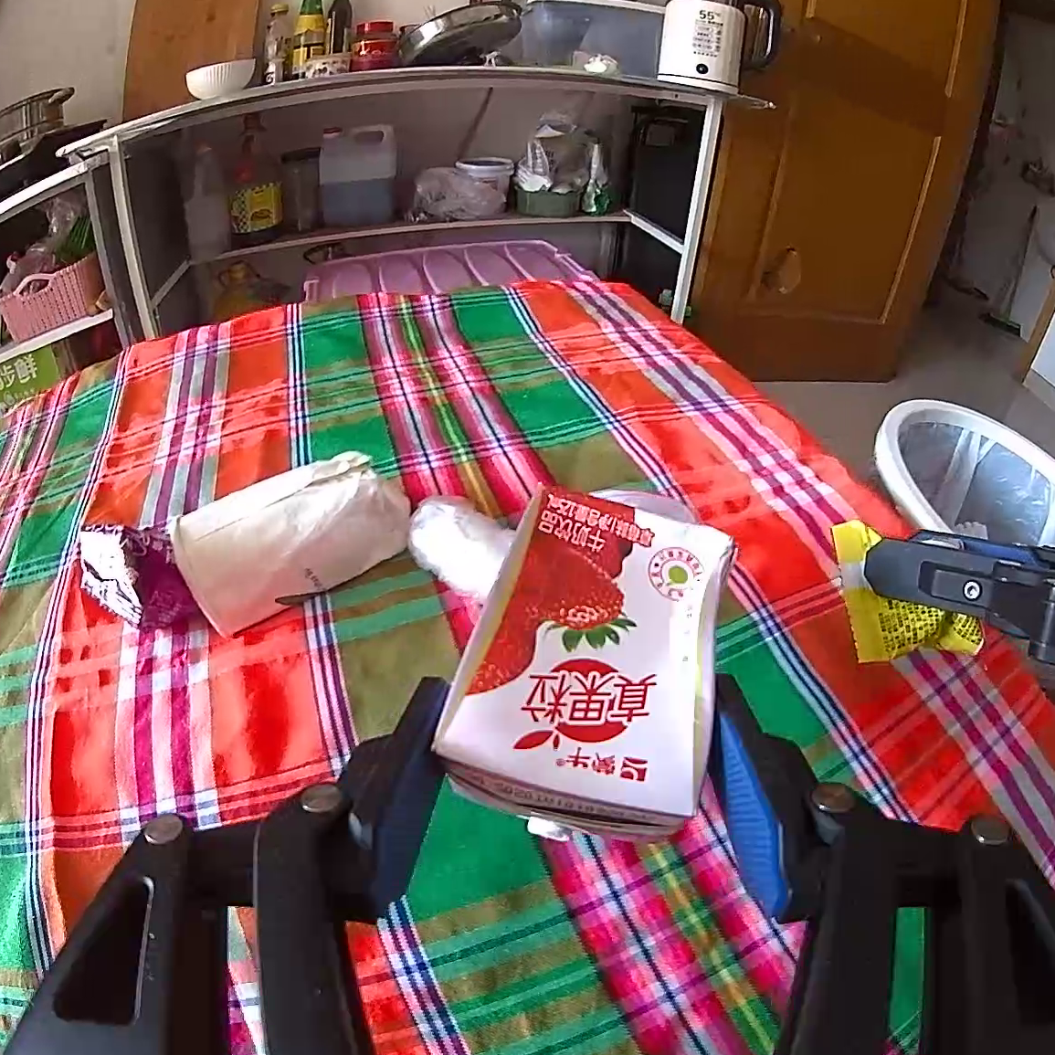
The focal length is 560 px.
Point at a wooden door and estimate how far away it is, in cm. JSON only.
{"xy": [848, 171], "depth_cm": 99.6}
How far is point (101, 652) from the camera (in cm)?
16.3
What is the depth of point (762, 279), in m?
1.178
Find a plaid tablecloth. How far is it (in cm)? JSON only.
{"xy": [217, 737], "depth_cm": 15.3}
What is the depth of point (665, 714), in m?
0.100
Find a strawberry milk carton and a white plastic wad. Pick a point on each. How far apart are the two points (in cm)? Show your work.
Strawberry milk carton: at (592, 659), depth ~ 10.7 cm
White plastic wad: at (455, 541), depth ~ 19.3 cm
Offset across the image ~ 5.0 cm
Depth offset = 19.3 - 10.7 = 8.6 cm
Total distance = sqrt(offset across the image**2 + depth offset**2) = sqrt(5.0**2 + 8.6**2) = 9.9 cm
